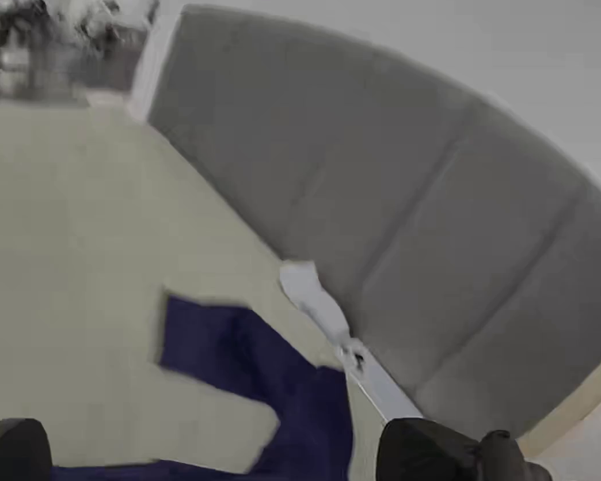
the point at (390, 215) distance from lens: 45.3 centimeters
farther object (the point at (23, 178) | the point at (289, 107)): the point at (289, 107)
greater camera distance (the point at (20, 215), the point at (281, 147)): the point at (281, 147)
